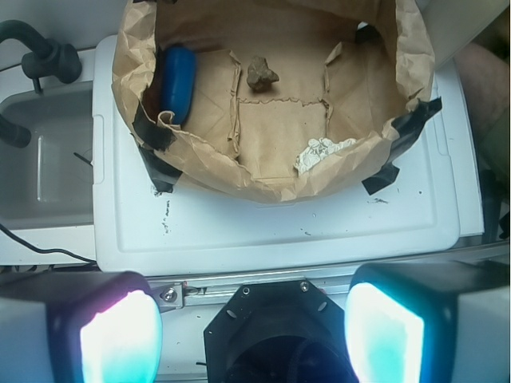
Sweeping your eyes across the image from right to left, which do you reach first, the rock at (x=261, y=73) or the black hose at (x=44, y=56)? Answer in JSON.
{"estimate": "the rock"}
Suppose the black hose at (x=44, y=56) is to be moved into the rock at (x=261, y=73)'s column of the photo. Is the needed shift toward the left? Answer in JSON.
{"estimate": "no"}
